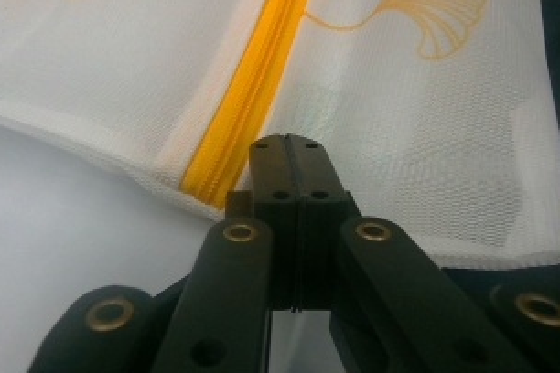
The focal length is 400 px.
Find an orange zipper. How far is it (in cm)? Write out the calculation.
Position in the image: (251, 81)
Edge pixels: (236, 71), (274, 89)
Apparent size = √((274 - 236)² + (89 - 71)²) = 42 px
Physical size ≈ 1.3 cm
Depth = focal length × physical size / apparent size = 400 × 1.3 / 42 = 12.4 cm
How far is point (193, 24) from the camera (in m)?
0.13
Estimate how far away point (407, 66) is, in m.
0.12
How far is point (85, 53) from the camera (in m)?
0.13
